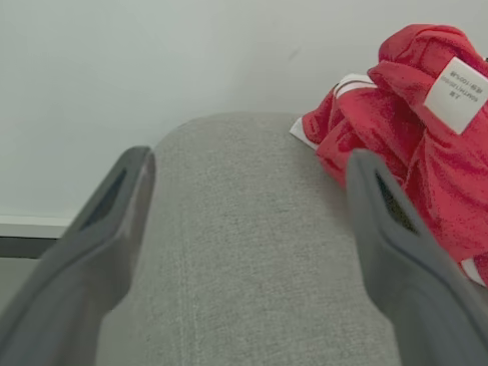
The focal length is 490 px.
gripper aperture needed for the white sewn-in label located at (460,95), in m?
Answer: 0.027 metres
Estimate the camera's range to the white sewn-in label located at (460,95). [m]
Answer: 0.247 metres
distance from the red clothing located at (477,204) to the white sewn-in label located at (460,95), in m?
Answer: 0.056 metres
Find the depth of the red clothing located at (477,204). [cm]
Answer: 24.5 centimetres
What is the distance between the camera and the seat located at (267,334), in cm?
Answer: 25.2 centimetres
